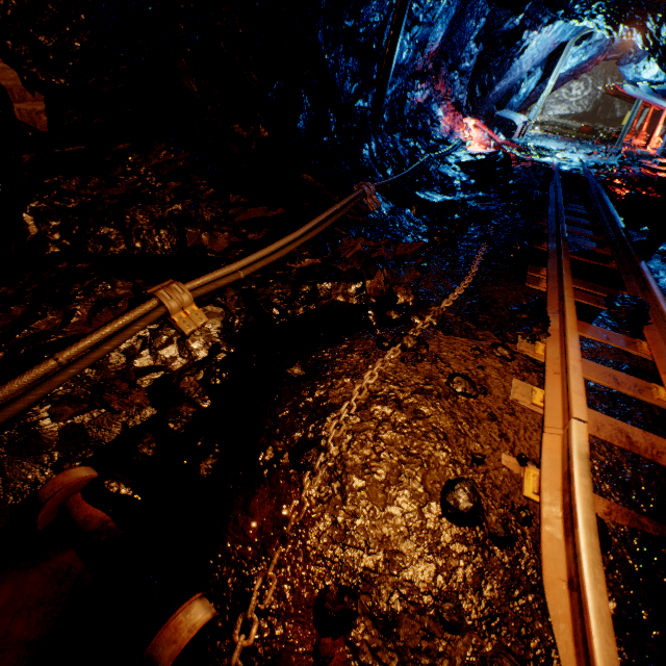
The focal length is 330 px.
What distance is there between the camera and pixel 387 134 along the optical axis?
22.0ft

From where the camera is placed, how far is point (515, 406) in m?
2.27

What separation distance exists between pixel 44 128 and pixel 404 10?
577 centimetres

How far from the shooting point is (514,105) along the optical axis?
47.7 ft

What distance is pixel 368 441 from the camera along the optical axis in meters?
1.92

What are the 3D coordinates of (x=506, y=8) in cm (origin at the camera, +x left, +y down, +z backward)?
(-538, -1007, -1034)

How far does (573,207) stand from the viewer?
262 inches

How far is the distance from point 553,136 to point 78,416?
20.8m

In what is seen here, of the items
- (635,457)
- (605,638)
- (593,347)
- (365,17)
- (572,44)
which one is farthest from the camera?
(572,44)

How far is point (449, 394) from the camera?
89.4 inches

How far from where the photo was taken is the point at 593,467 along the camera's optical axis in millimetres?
1959

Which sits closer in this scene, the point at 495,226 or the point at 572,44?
the point at 495,226

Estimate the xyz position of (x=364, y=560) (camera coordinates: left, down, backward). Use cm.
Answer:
(-14, 99, -144)

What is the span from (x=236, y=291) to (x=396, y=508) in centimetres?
198

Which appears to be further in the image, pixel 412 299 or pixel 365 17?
pixel 365 17

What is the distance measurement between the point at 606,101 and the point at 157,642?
36.5 m

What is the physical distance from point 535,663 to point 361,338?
192 centimetres

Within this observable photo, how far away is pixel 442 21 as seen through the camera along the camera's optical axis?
9.07m

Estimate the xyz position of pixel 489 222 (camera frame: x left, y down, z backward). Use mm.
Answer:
(-2431, -1720, -5168)

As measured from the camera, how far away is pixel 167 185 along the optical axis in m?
3.01

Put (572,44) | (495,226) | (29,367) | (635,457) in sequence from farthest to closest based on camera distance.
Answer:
(572,44) → (495,226) → (635,457) → (29,367)

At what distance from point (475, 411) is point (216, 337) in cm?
185

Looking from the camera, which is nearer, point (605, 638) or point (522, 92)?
point (605, 638)
